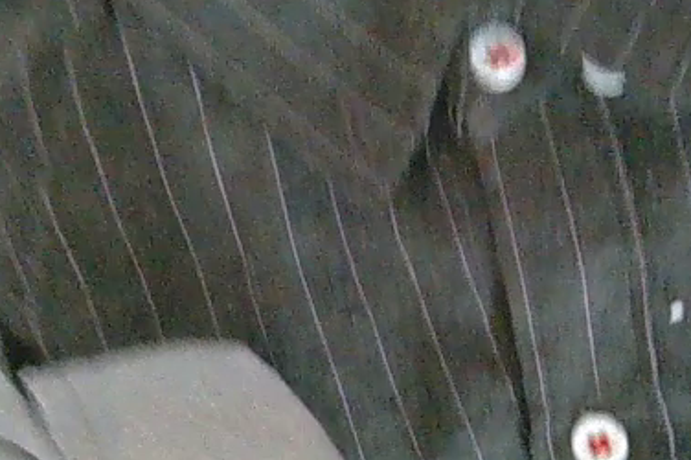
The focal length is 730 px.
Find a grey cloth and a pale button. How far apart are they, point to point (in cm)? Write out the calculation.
Grey cloth: at (140, 451), depth ≈ 12.9 cm
Pale button: at (598, 437), depth ≈ 14.7 cm
Gap across the image ≈ 8.8 cm
Depth gap = 14.7 - 12.9 = 1.8 cm
Total distance = √(gap across the image² + depth gap²) = √(8.8² + 1.8²) = 9.0 cm
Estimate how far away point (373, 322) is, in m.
0.14
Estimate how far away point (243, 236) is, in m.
0.14
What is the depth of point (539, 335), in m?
0.14
